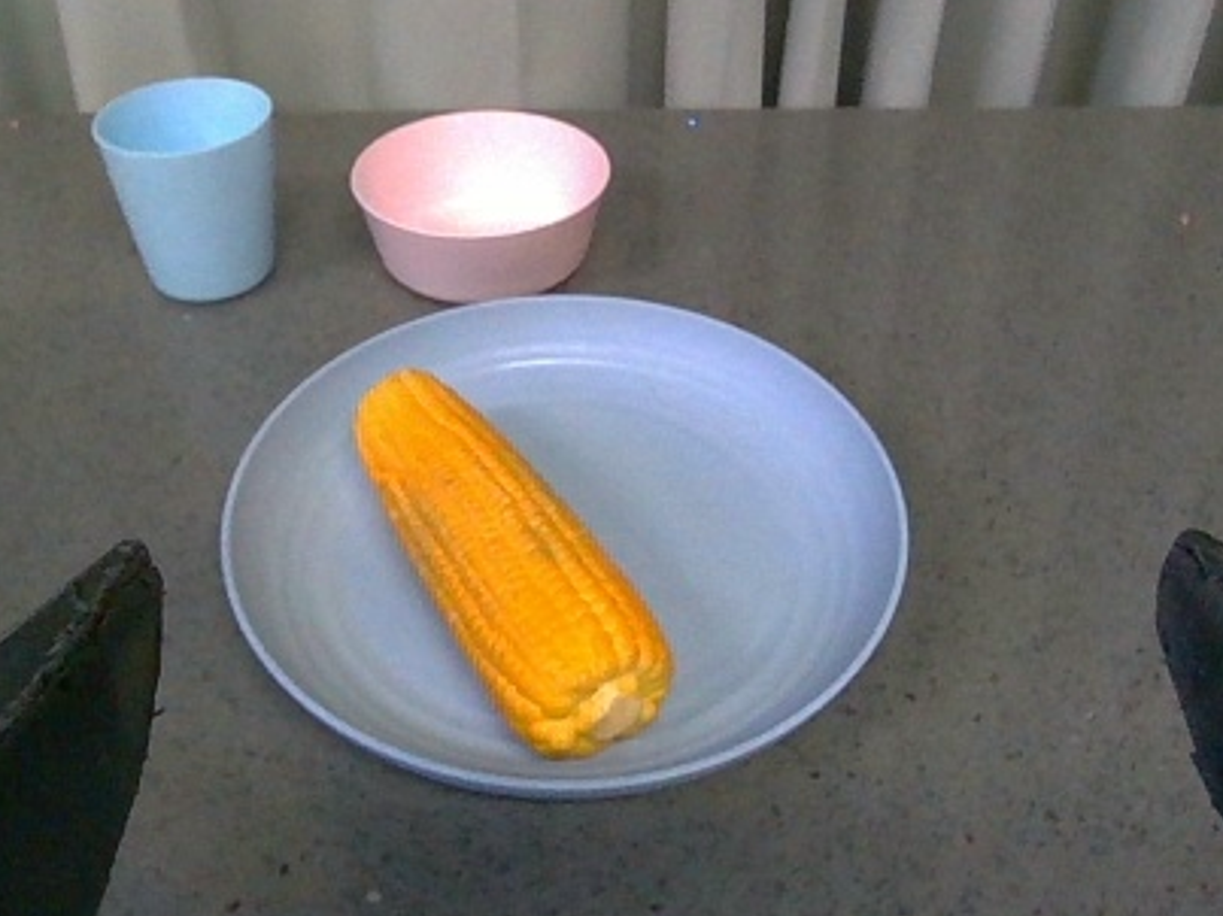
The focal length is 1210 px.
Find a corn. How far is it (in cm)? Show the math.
Location: (550, 626)
Endpoints: (436, 601), (575, 515)
Span in pixels = sqrt((575 - 436)**2 + (601 - 515)**2) = 163 px
Actual span ~ 4.9 cm
Depth = focal length * actual span / span in pixels = 1210 * 4.9 / 163 = 36.4 cm
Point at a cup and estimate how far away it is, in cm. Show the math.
Location: (186, 238)
Endpoints: (182, 80), (182, 298)
Span in pixels = 298 - 80 = 218 px
Actual span ~ 10.4 cm
Depth = focal length * actual span / span in pixels = 1210 * 10.4 / 218 = 57.7 cm
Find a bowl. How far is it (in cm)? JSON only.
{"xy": [477, 195], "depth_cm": 61.3}
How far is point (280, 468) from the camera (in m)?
0.422
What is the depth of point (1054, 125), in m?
0.713
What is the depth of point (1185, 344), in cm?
52.5
